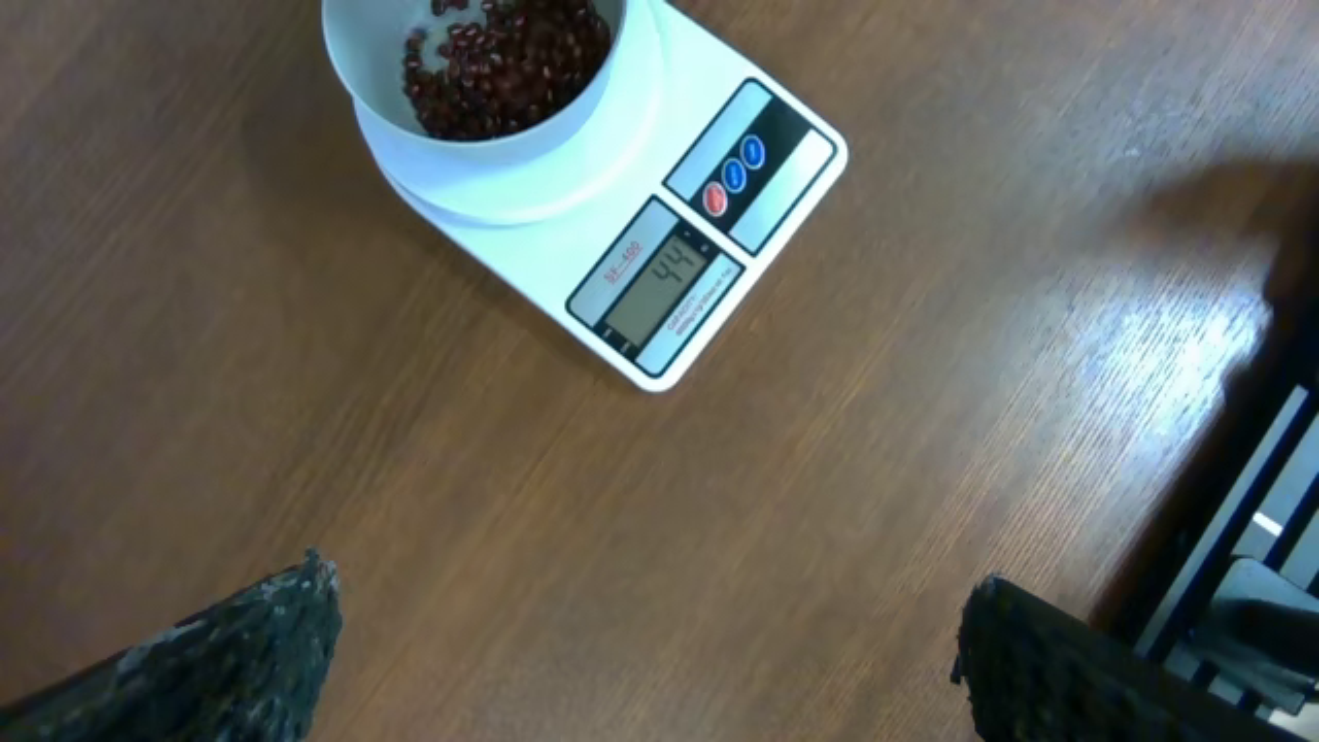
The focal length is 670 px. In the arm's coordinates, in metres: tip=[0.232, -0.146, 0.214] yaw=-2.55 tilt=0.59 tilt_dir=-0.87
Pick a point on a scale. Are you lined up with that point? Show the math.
Scale: at (633, 225)
Spot straight below the gripper: (690, 505)
Error right in the image ≈ -0.027 m
Error up in the image ≈ 0.129 m
Image right, in the arm's axes = (cos(yaw), sin(yaw)) = (cos(-2.55), sin(-2.55)) = (-0.830, -0.558)
Image up, in the arm's axes = (-sin(yaw), cos(yaw)) = (0.558, -0.830)
Move = error right * image right + error up * image up = -0.027 * (-0.830, -0.558) + 0.129 * (0.558, -0.830) = (0.094, -0.092) m
Goal = tip + move = (0.232, -0.146) + (0.094, -0.092) = (0.326, -0.238) m
Length of the move = sqrt(0.094^2 + (-0.092)^2) = 0.132 m
Lined up (within 0.02 m)? 0.132 >= 0.02, so no
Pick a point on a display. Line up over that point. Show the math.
Display: at (652, 295)
Spot straight below the gripper: (690, 505)
Error right in the image ≈ -0.017 m
Error up in the image ≈ 0.096 m
Image right, in the arm's axes = (cos(yaw), sin(yaw)) = (cos(-2.55), sin(-2.55)) = (-0.830, -0.558)
Image up, in the arm's axes = (-sin(yaw), cos(yaw)) = (0.558, -0.830)
Move = error right * image right + error up * image up = -0.017 * (-0.830, -0.558) + 0.096 * (0.558, -0.830) = (0.068, -0.070) m
Goal = tip + move = (0.232, -0.146) + (0.068, -0.070) = (0.300, -0.216) m
Length of the move = sqrt(0.068^2 + (-0.070)^2) = 0.098 m
Lined up before moving (within 0.02 m)? 0.098 >= 0.02, so no
